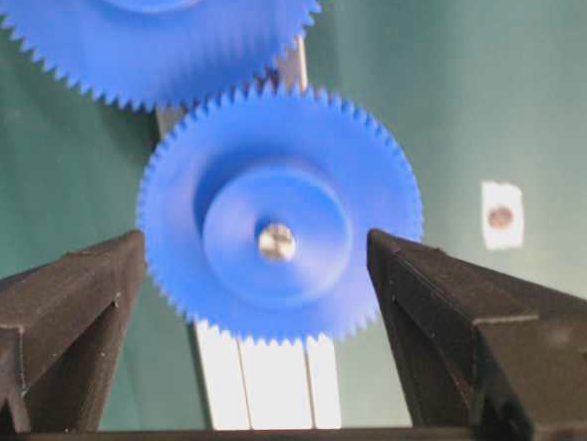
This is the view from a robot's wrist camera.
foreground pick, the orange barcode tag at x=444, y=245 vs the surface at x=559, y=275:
Not found
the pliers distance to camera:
Not visible
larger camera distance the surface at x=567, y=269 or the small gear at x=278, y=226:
The surface at x=567, y=269
